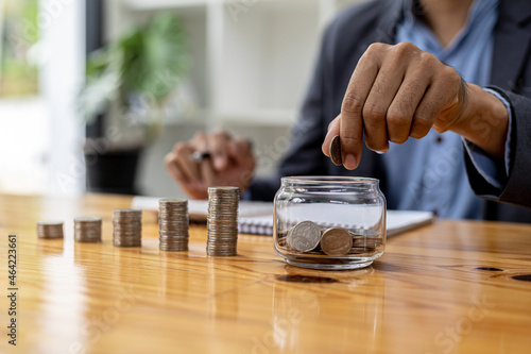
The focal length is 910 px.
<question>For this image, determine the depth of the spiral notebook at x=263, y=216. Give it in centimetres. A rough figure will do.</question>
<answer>81 cm</answer>
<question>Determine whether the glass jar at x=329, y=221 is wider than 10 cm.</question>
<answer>No</answer>
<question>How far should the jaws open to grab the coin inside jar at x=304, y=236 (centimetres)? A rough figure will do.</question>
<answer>2 cm</answer>
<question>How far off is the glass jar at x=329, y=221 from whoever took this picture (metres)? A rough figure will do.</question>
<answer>0.61 m</answer>
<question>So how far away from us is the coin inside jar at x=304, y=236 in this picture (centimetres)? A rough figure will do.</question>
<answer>59 cm</answer>
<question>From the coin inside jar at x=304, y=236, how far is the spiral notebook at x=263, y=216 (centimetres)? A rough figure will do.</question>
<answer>23 cm</answer>
